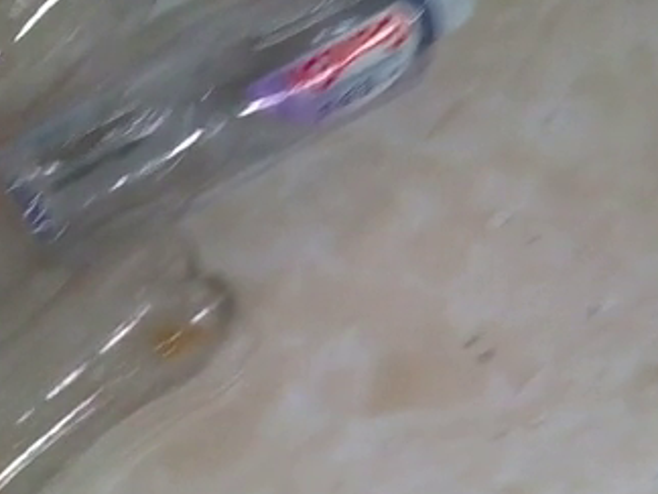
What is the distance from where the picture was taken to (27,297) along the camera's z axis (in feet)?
0.976

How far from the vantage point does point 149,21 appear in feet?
1.078

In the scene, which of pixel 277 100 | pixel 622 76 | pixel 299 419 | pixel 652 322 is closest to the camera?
pixel 277 100

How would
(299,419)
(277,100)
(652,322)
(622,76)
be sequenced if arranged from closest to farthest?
(277,100), (299,419), (652,322), (622,76)

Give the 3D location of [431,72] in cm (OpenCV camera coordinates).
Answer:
(4.2, -7.1, 33.4)

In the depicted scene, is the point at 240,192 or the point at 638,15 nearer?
the point at 240,192

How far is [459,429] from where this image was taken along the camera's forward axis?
0.300 m

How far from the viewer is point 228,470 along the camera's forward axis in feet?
0.947

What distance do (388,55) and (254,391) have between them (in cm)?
13.0

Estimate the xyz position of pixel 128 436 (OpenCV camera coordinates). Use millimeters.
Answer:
(-73, 69, 289)

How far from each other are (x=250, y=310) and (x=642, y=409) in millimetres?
159

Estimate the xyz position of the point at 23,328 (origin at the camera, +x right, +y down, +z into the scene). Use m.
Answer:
(-0.112, 0.030, 0.295)

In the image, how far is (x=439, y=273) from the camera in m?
0.314

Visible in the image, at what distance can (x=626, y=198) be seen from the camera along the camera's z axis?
0.329 meters

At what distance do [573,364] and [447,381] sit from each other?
0.170 feet

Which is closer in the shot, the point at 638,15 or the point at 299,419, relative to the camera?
the point at 299,419

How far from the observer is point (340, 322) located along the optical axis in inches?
12.03

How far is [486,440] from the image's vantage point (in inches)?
11.79

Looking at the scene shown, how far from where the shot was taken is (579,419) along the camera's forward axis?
305 mm

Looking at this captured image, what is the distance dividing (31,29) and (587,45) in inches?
8.91

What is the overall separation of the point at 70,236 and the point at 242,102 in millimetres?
80

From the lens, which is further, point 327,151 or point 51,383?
point 327,151

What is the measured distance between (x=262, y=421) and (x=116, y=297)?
2.81 inches
